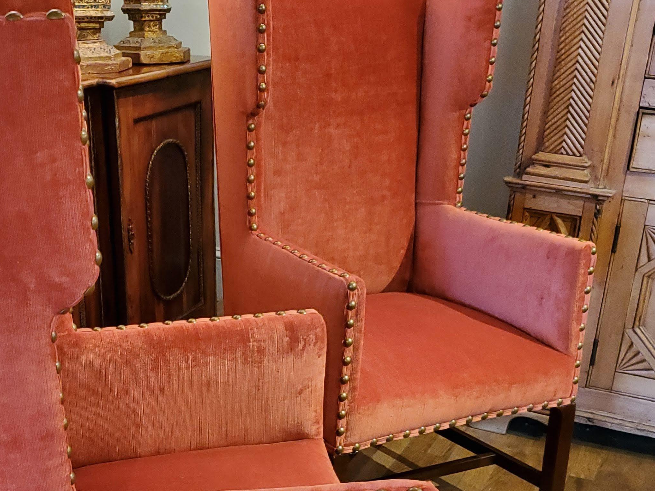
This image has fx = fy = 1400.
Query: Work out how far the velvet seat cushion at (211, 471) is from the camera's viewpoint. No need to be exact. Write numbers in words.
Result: two hundred four centimetres
